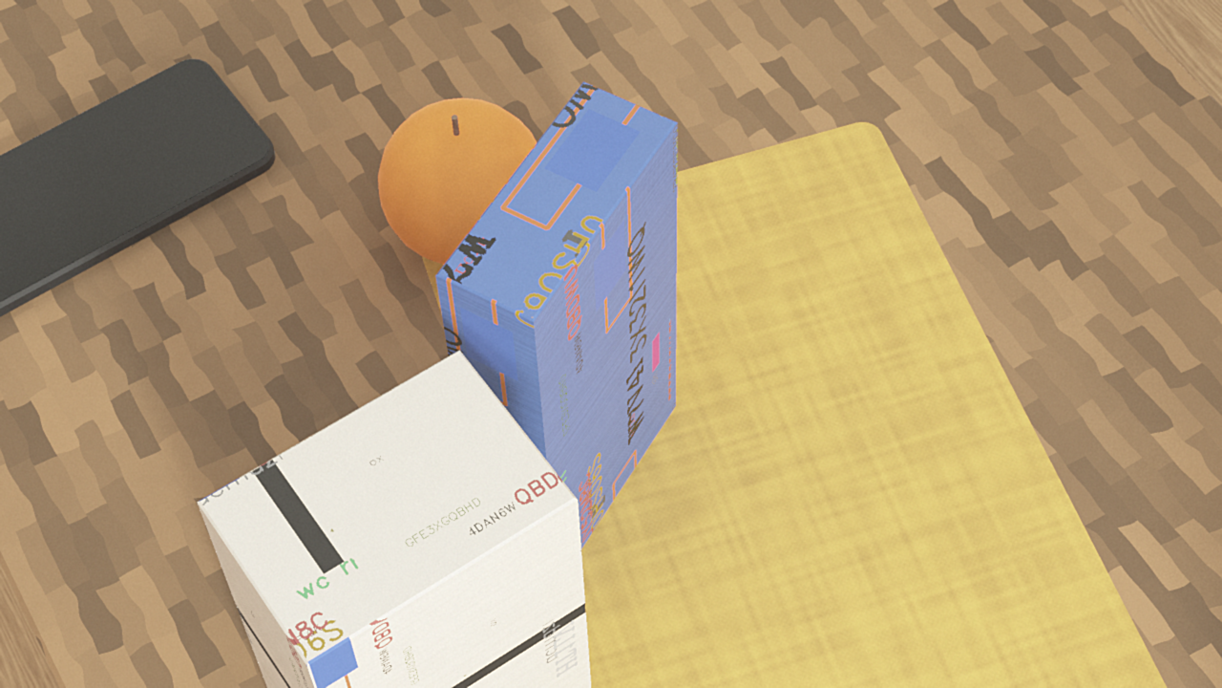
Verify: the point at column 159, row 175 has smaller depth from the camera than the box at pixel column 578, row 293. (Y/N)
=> N.
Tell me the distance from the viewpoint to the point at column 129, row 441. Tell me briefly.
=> Approximately 84.3 centimetres.
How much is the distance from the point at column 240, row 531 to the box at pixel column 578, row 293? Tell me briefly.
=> Around 13.4 centimetres.
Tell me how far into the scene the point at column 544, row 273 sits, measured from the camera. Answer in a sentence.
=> It's roughly 66.4 centimetres from the lens.
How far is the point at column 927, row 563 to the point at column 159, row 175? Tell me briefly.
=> Around 36.4 centimetres, point to point.
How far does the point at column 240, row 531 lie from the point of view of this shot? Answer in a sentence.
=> I'd say 62.7 centimetres.
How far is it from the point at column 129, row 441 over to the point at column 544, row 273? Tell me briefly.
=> Just about 25.5 centimetres.
